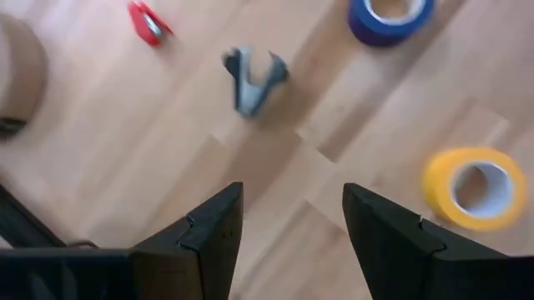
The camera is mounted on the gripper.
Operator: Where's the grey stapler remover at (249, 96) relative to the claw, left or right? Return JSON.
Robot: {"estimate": "left"}
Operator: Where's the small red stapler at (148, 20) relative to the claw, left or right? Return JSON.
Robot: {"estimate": "left"}
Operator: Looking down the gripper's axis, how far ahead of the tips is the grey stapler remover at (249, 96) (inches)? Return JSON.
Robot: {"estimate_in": 5.3}
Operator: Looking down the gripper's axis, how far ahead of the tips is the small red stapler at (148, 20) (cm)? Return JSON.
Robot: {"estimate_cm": 16.9}
